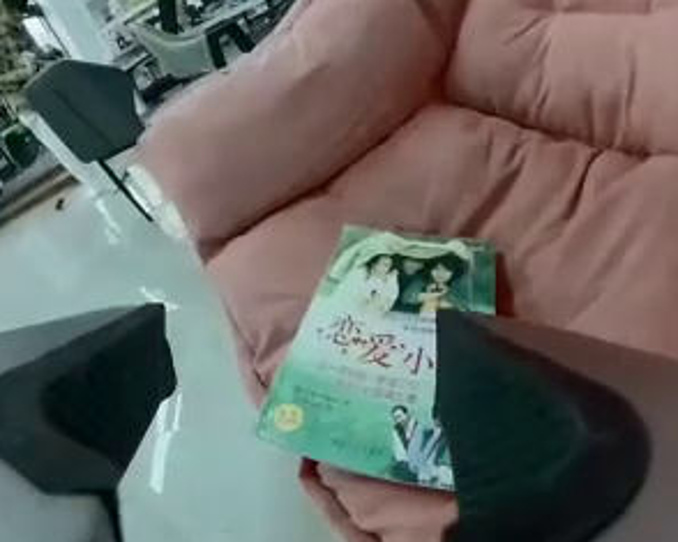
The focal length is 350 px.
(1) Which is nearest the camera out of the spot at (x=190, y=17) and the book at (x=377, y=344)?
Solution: book at (x=377, y=344)
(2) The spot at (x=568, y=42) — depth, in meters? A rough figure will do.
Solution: 0.29
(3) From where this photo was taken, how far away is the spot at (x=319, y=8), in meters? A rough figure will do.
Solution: 0.34
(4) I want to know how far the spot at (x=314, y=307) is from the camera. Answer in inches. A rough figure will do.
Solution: 12
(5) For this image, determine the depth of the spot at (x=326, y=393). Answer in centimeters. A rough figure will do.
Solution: 27
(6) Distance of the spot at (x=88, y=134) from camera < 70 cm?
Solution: no
